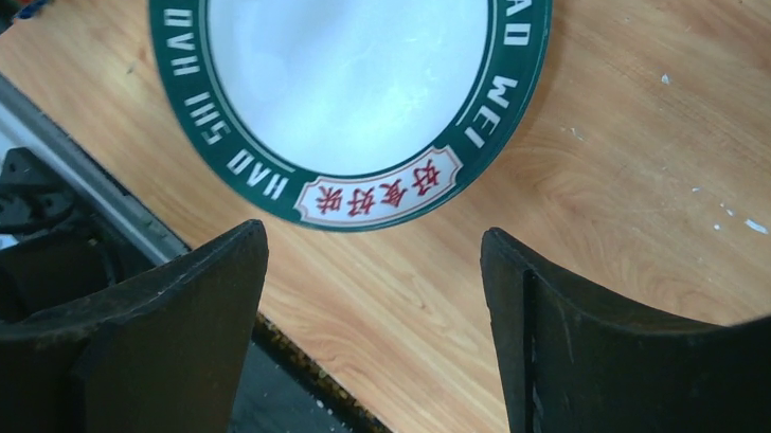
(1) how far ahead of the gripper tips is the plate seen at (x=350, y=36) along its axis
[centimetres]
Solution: 11.1 cm
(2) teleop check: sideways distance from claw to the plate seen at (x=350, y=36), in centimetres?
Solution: left by 1.4 cm
